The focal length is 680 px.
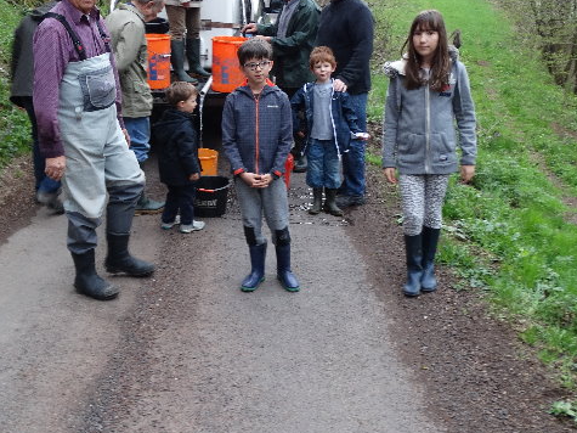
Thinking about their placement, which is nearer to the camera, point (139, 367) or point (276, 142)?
point (139, 367)

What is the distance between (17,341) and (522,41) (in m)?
22.5

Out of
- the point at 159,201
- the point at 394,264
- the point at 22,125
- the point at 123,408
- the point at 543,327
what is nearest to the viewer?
the point at 123,408

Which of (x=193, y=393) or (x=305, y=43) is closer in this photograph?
(x=193, y=393)

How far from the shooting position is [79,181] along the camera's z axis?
15.4 feet

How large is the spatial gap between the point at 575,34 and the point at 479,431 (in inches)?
737

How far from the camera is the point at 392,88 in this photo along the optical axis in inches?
206

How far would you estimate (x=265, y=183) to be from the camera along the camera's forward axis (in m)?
5.04

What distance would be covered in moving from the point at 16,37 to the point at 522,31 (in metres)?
20.7

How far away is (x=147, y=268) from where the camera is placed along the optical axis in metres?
5.38

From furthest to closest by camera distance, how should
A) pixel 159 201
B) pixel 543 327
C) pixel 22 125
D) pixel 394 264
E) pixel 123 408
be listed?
pixel 22 125 > pixel 159 201 > pixel 394 264 > pixel 543 327 > pixel 123 408

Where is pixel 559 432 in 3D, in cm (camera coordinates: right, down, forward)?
(145, 115, 385)

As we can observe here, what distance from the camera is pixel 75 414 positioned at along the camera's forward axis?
3657mm

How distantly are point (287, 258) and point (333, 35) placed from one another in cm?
263

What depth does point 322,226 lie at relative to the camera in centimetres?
667

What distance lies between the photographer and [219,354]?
4357 millimetres

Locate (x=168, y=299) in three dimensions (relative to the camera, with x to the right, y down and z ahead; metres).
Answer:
(-0.90, 0.62, 5.06)

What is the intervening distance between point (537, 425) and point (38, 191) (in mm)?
5023

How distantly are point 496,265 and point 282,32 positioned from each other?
333 centimetres

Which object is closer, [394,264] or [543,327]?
[543,327]

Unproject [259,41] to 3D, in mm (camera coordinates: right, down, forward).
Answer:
(-222, -1328, 5072)

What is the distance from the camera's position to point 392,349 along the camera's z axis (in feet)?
15.1

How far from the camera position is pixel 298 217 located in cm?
687
